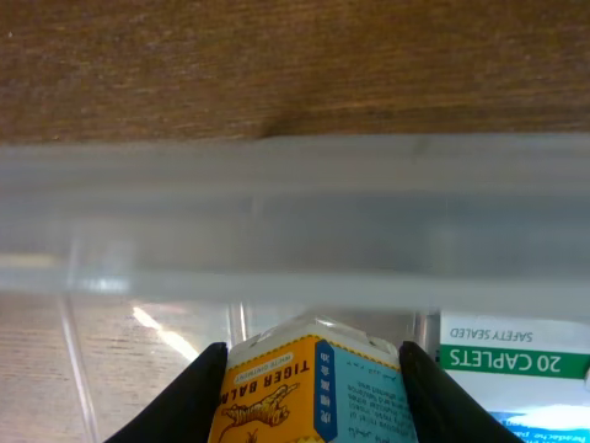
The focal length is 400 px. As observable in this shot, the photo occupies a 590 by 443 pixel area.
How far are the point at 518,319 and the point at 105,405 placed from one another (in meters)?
0.162

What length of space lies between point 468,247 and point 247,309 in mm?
76

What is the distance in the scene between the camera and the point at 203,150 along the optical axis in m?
0.127

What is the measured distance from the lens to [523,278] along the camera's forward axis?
0.116 m

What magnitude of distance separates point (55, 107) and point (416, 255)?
125 mm

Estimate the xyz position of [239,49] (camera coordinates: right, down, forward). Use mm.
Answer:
(-16, -49, 115)

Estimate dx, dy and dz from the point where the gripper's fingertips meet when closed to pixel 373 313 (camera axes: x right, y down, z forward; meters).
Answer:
(0.021, -0.004, 0.036)

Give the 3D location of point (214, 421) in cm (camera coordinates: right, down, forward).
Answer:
(-1.6, 4.0, 8.0)

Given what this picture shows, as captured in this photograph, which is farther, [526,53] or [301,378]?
[526,53]

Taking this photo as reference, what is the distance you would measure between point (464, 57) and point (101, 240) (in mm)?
130

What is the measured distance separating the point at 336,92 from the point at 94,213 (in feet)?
0.303

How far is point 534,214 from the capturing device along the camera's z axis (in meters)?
0.111

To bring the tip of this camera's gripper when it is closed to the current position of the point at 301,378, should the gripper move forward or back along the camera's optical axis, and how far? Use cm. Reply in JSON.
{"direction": "back", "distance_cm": 2.2}

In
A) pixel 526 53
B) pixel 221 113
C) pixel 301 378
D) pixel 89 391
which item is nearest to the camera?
pixel 301 378

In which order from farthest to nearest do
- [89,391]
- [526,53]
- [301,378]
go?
[89,391]
[526,53]
[301,378]

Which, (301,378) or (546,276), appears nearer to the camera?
(301,378)

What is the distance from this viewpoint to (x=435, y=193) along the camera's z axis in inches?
4.52

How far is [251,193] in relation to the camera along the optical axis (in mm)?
127

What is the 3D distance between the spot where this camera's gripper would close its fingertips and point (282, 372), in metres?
0.020

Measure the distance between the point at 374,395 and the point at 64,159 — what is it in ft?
0.406

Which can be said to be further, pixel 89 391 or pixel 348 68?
pixel 89 391

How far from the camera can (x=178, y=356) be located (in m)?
0.153

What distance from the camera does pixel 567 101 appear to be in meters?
0.101

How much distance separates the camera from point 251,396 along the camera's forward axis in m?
0.077

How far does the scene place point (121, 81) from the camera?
12.6 cm

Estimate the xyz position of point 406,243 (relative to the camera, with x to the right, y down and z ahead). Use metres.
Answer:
(0.034, 0.007, 0.121)

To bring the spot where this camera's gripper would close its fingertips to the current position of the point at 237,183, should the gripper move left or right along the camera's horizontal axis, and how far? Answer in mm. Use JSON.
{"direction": "left", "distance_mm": 23}
